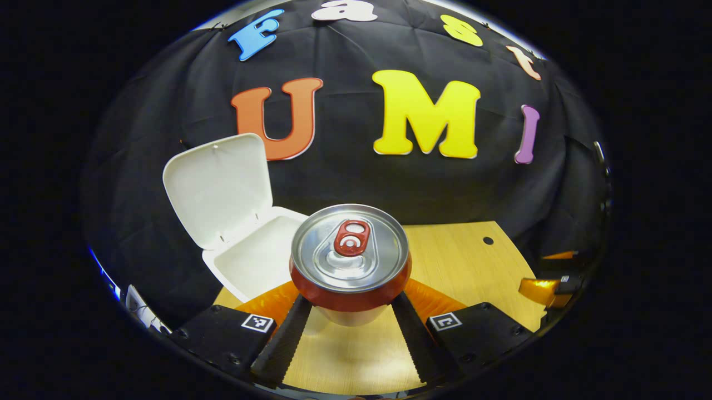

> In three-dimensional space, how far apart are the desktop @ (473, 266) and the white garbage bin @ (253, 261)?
around 64.8 cm
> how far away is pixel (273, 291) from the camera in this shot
around 10.4 cm
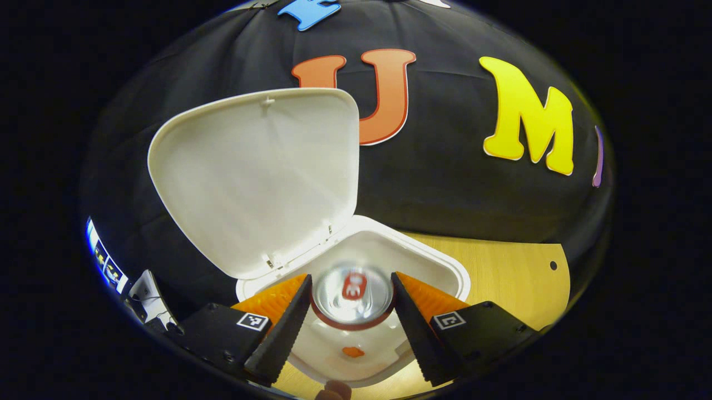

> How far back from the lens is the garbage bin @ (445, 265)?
around 16.0 cm
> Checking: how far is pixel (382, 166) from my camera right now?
around 38.4 cm
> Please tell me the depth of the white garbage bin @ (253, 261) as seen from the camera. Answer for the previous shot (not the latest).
around 31.1 cm
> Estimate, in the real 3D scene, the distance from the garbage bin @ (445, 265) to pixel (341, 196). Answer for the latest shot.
around 15.9 cm
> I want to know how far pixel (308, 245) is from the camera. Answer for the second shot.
around 21.6 cm
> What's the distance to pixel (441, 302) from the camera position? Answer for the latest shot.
around 8.7 cm
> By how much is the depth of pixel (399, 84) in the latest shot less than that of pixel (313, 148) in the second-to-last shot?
20.2 cm
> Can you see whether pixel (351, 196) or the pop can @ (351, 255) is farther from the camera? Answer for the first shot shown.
pixel (351, 196)
